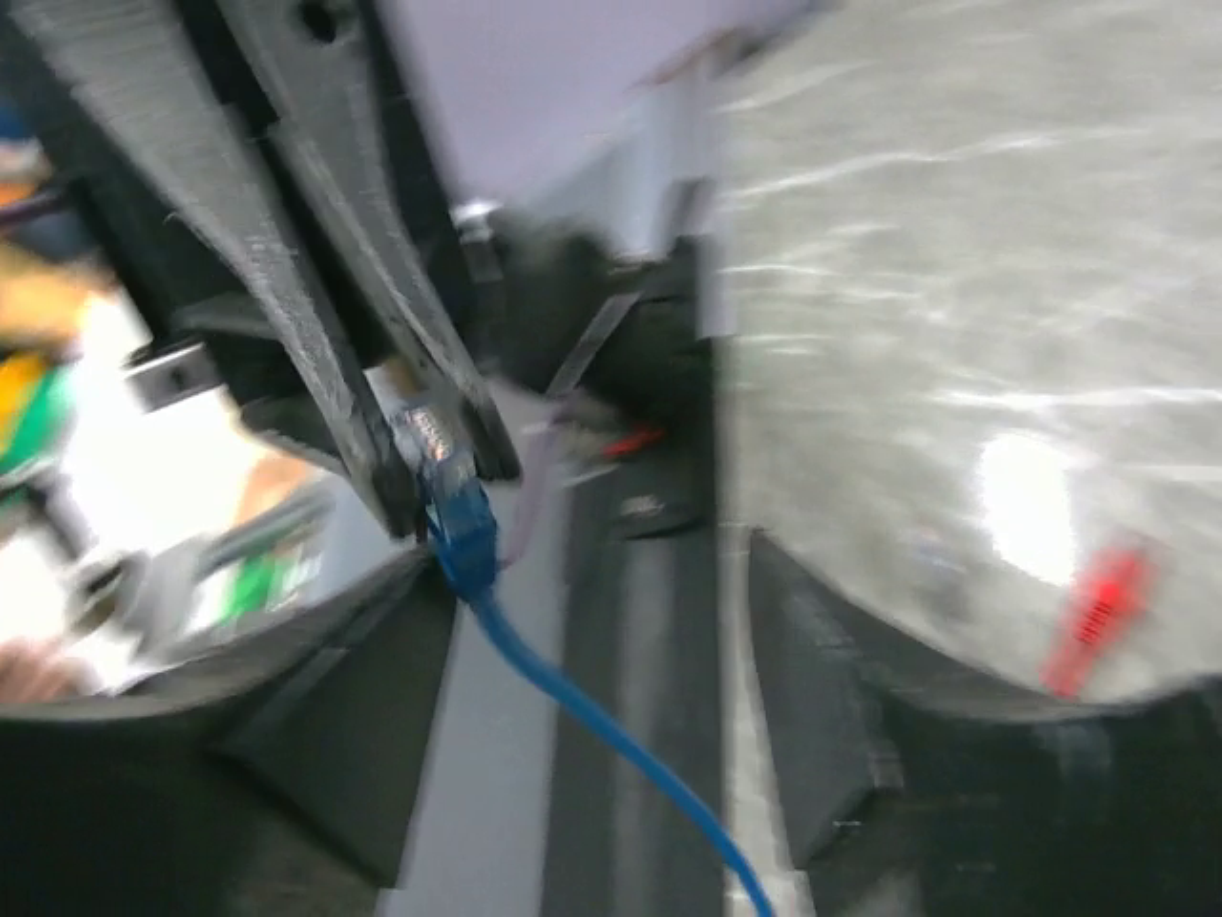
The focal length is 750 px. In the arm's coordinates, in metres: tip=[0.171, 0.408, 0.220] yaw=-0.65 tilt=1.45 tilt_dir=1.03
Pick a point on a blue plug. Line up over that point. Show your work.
Blue plug: pixel (459, 522)
Spot straight below the gripper: (986, 709)
Offset right in the picture ≈ 0.014 m (as if seen from straight overhead; perspective puts the point's pixel left of the landing spot)
Offset up in the picture ≈ -0.013 m (as if seen from straight overhead; perspective puts the point's pixel above the landing spot)
Picture right, in the arm's axes = (cos(yaw), sin(yaw)) = (cos(-0.65), sin(-0.65)) = (0.796, -0.605)
Picture up, in the arm's axes = (-sin(yaw), cos(yaw)) = (0.605, 0.796)
Move = offset right × picture right + offset up × picture up = 0.014 × (0.796, -0.605) + (-0.013) × (0.605, 0.796) = (0.003, -0.019) m
Target = tip + move = (0.171, 0.408) + (0.003, -0.019) = (0.174, 0.389) m
Length of the move = √(0.003² + (-0.019)²) = 0.019 m
Lined up before the move (within 0.02 m)? 0.019 < 0.02, so yes
